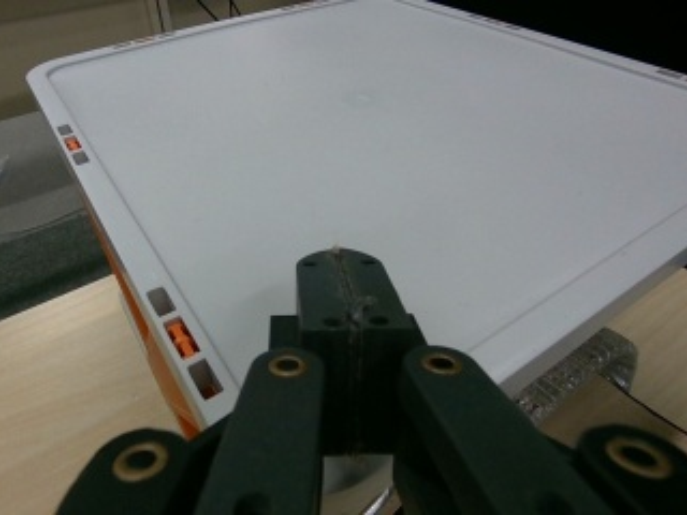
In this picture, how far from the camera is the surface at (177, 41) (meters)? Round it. Depth: 0.26 m.
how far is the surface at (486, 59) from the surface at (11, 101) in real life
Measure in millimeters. Approximately 1412 mm.
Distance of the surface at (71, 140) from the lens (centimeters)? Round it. That's 17 cm.
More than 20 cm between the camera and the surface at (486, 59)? Yes
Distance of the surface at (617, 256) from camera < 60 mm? No
